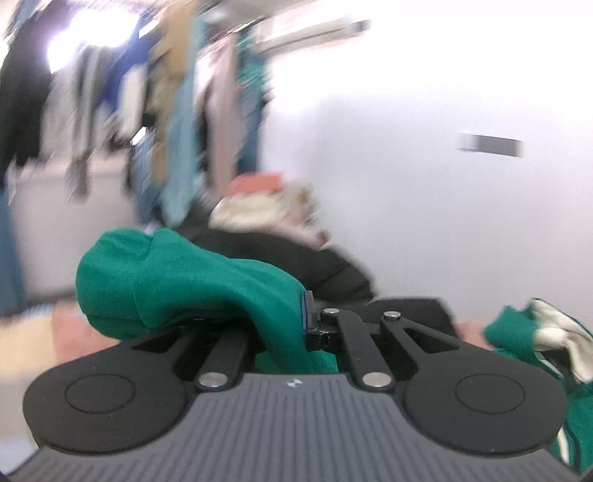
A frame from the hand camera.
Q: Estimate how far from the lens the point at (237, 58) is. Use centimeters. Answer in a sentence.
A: The point at (237, 58) lies at roughly 103.7 cm from the camera.
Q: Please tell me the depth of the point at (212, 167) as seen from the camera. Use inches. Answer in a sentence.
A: The range from the camera to the point at (212, 167) is 45.4 in.
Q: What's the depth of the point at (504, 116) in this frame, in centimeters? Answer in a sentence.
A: The estimated depth of the point at (504, 116) from the camera is 93.8 cm.
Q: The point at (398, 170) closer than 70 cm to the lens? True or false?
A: False.
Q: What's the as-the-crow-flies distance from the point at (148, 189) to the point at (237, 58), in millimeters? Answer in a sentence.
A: The distance from the point at (148, 189) to the point at (237, 58) is 702 mm.
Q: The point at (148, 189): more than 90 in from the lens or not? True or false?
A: False.
